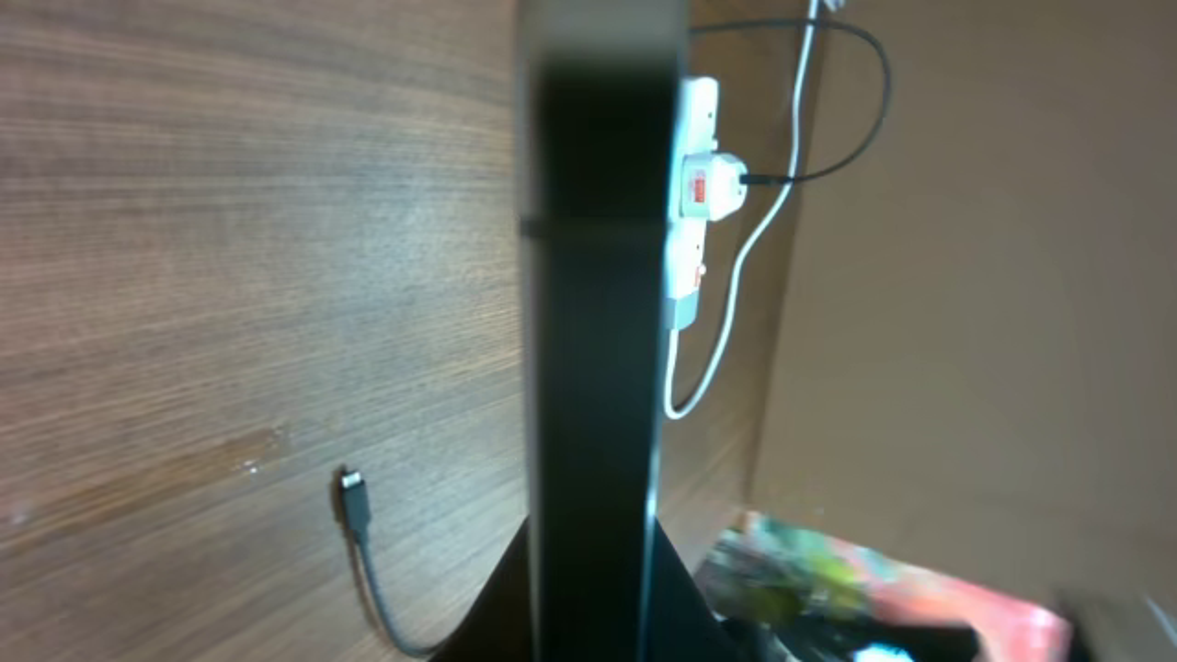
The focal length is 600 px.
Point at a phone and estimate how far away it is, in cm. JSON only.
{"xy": [598, 331], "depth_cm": 4.7}
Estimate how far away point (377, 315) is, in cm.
27.9
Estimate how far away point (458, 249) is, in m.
0.313
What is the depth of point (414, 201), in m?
0.283
